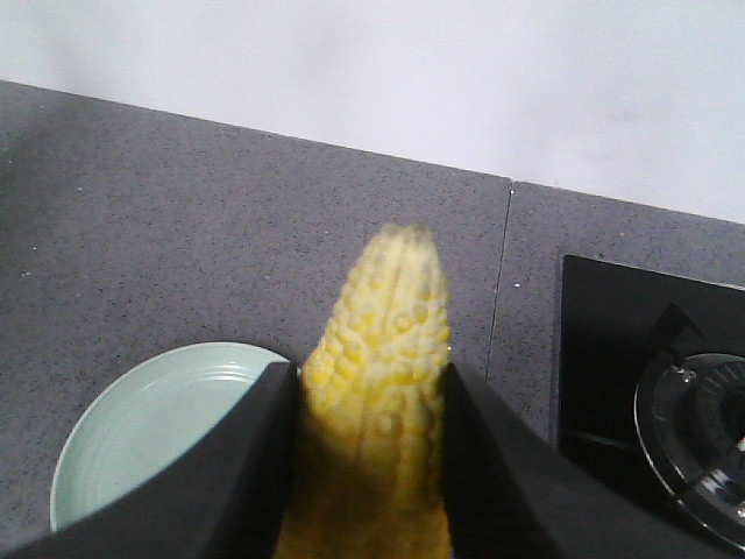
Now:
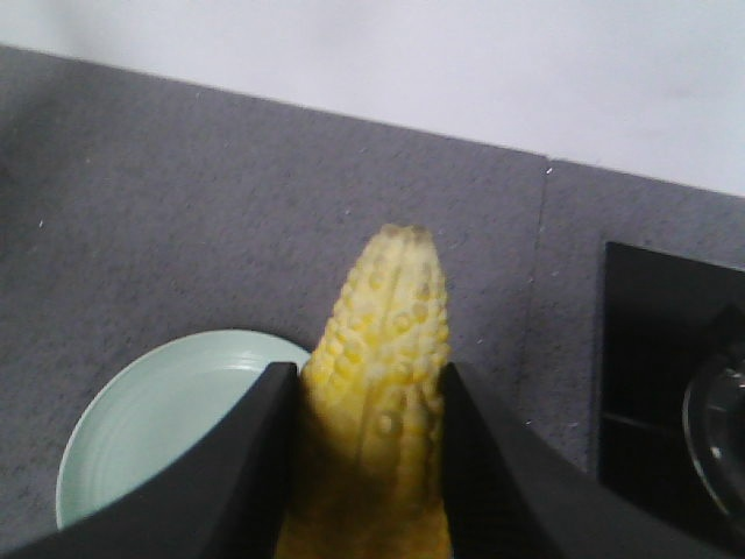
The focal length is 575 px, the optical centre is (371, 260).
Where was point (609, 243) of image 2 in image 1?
[566, 257]
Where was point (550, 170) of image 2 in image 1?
[513, 191]
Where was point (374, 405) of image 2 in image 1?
moved
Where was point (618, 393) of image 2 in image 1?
[576, 392]
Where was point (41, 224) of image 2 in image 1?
[34, 249]
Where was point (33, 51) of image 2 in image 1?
[25, 87]
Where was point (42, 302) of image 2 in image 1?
[37, 321]
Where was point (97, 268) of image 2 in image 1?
[89, 289]
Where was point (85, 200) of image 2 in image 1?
[77, 226]
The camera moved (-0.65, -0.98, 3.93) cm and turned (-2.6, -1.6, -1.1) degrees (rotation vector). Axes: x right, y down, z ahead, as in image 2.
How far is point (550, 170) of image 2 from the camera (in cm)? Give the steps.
In image 1: (513, 191)
Lens distortion: small
With the camera's turn undone = (513, 191) rotated by (2.6, 1.6, 1.1) degrees = (533, 167)
Parallax in x = 533 − 550 = -17 px
Pixels from centre = 533 − 371 = 162 px
Depth = (focal length × move right − pixels from centre × move ahead) / parallax = (575 × (-0.65) − 162 × 3.93) / (-17) = (-373.75 − 636.66) / (-17) = -1010.41 / (-17) = 59.4 cm
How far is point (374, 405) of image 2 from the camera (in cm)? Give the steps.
In image 1: it moved, so can't triangulate
Depth ≈ 10.0 cm
